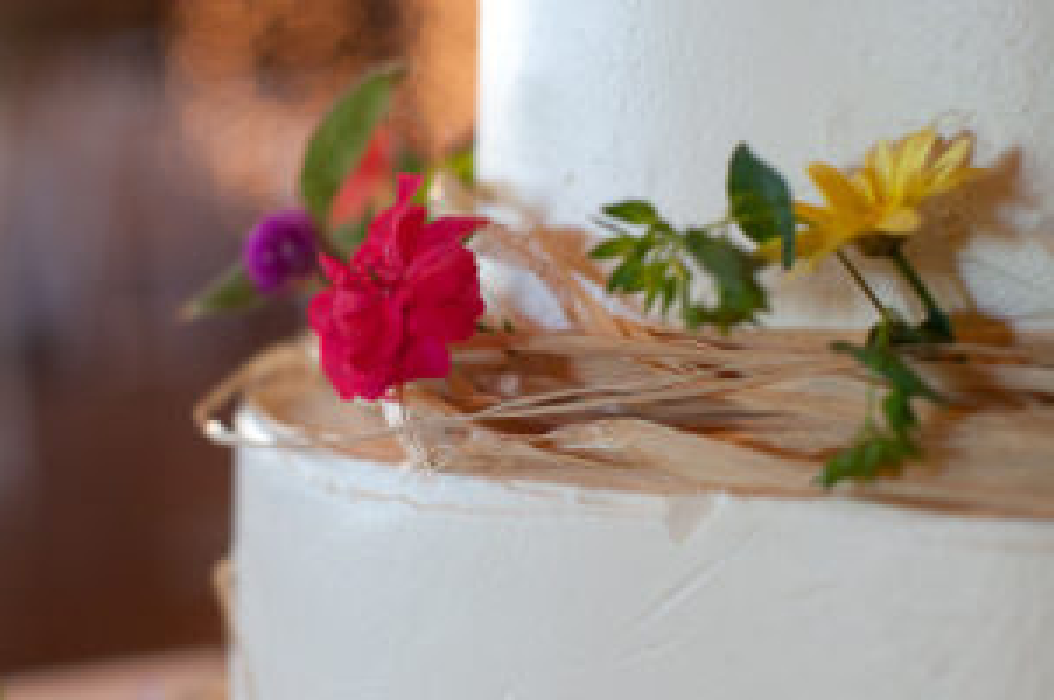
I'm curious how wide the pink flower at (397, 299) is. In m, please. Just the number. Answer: 0.041
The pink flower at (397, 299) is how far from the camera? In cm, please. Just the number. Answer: 55.6
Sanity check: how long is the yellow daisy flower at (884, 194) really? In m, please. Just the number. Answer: 0.039
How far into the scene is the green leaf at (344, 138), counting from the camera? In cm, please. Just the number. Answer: 67.7
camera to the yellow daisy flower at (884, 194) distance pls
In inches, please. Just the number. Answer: 21.1
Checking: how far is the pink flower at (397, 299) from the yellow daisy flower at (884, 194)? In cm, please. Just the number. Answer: 9.8
